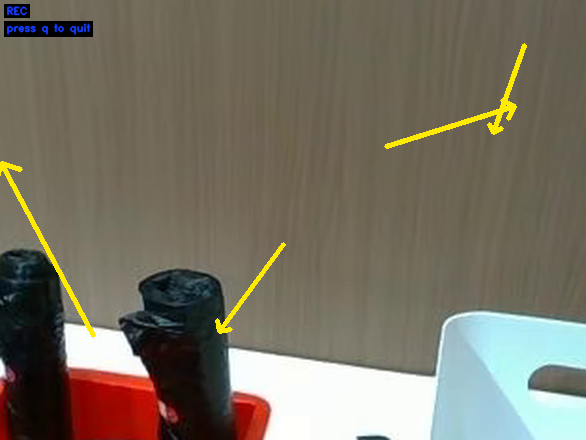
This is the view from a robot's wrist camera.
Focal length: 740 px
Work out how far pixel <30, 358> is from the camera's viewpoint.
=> 417 mm.
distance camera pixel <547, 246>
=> 581 mm.
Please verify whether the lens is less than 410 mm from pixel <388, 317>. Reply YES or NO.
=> NO.
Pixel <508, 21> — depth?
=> 532 mm.
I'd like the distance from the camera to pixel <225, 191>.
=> 610 mm.
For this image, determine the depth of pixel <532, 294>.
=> 595 mm.
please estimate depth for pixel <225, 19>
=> 562 mm.
